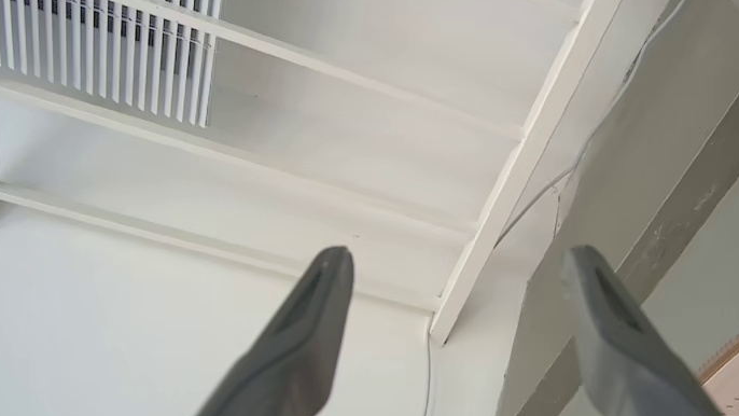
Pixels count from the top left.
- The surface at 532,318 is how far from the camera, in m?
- Maybe 0.989 m.
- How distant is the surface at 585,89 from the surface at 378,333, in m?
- I'd say 0.610 m.
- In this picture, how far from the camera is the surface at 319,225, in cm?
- Around 104.0 cm.
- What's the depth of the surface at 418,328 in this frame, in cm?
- Depth: 102.7 cm.
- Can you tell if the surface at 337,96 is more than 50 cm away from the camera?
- yes
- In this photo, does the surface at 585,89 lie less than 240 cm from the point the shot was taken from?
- yes
